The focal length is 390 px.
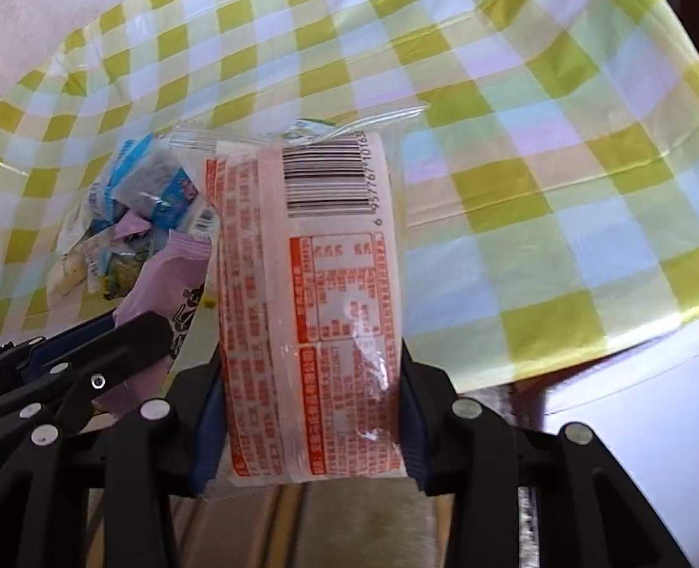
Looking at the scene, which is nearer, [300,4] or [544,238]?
[544,238]

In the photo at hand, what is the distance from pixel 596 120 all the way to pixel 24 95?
2.666ft

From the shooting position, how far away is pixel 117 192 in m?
0.274

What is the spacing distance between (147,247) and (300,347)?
251 millimetres

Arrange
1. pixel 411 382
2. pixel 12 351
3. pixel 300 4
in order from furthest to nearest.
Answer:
1. pixel 300 4
2. pixel 12 351
3. pixel 411 382

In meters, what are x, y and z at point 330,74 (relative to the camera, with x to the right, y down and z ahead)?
(-0.017, -0.227, 0.377)

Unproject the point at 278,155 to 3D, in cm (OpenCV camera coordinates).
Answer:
(-1.8, -3.3, 9.5)

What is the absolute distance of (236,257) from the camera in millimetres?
91

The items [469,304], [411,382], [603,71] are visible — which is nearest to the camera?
[411,382]

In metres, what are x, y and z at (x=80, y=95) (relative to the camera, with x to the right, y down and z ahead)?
(-0.472, -0.325, 0.500)

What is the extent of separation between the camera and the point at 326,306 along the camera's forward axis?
3.68 inches

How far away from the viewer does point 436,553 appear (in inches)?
4.72

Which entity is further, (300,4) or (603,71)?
(300,4)

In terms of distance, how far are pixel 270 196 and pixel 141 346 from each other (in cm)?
7.8

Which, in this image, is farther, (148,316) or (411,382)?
(148,316)

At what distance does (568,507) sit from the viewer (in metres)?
0.055

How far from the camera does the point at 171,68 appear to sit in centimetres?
48.1

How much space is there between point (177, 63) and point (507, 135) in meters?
0.494

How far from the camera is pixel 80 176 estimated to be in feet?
1.458

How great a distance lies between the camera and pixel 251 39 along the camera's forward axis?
45.6 cm

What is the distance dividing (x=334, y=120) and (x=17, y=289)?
436 millimetres

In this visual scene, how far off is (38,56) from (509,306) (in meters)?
1.127

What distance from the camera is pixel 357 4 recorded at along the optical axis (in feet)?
1.357
